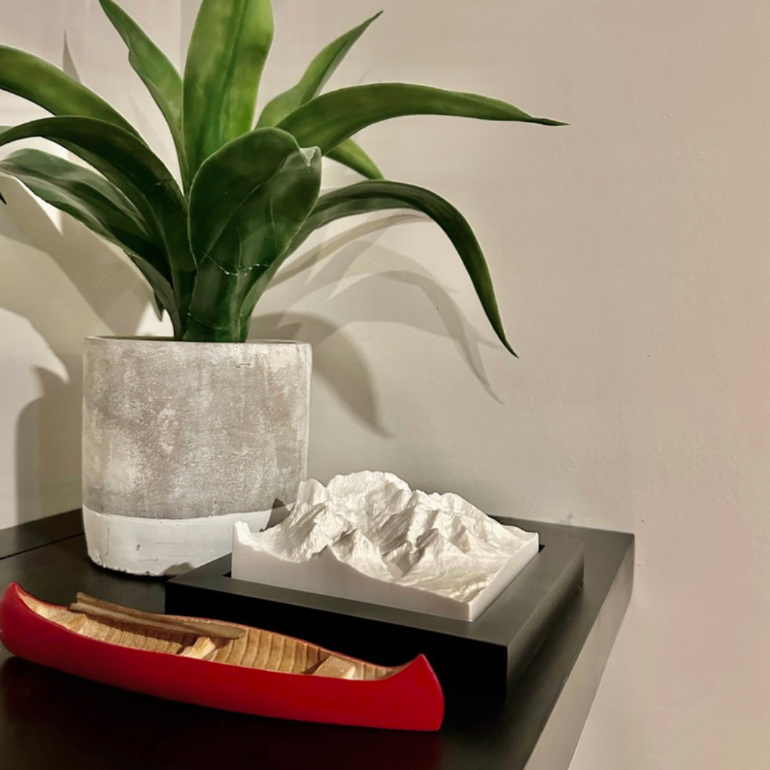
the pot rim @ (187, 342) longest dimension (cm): 16.0
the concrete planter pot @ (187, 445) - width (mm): 180
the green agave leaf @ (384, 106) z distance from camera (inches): 31.4
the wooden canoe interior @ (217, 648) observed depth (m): 0.669
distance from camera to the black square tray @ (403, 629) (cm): 67.8
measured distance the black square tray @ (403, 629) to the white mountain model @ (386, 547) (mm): 100
